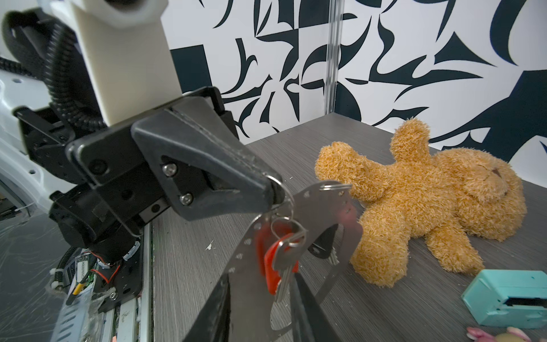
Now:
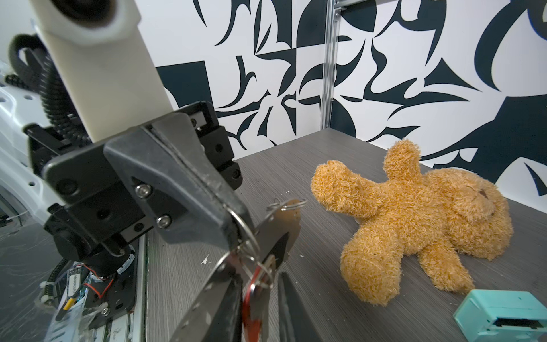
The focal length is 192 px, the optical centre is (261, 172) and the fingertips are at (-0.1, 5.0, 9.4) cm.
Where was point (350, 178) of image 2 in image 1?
[355, 159]
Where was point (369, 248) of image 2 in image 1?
[375, 230]
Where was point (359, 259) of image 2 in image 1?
[365, 241]
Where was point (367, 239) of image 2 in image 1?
[373, 221]
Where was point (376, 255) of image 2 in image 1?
[383, 237]
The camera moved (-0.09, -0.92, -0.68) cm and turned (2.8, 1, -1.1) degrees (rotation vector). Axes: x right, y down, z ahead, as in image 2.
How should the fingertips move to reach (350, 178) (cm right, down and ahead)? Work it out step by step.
Match in image 1: (355, 159)
Lens distortion: small
With the camera's turn undone = (355, 159) rotated by (-2.8, -1, 1.1) degrees = (351, 170)
Shift in y = 170 - 178 = -8 px, too small to triangulate
Estimated depth ≈ 28.1 cm
Right of the camera = (x - centre x) * depth / focal length = (350 - 261) * 28.1 / 192 = 13.0 cm
Down from the camera = (y - centre y) * depth / focal length = (178 - 172) * 28.1 / 192 = 0.9 cm
Offset = (right, down, depth) - fingertips = (13.0, 0.9, 28.1) - (-0.1, 5.0, 9.4) = (13.1, -4.1, 18.7) cm
Between the fingers? no
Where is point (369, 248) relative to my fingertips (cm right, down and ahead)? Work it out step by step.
Match in image 1: (375, 230)
Lens distortion: small
With the camera's turn undone = (375, 230) rotated by (-2.8, -1, 1.1) degrees = (371, 242)
Shift in y = 242 - 248 = -6 px, too small to triangulate
Estimated depth ≈ 24.7 cm
Right of the camera ≈ 14.0 cm
Down from the camera ≈ 9.2 cm
Offset = (right, down, depth) - fingertips = (14.0, 9.2, 24.7) - (-0.1, 5.0, 9.4) = (14.1, 4.2, 15.3) cm
Between the fingers? no
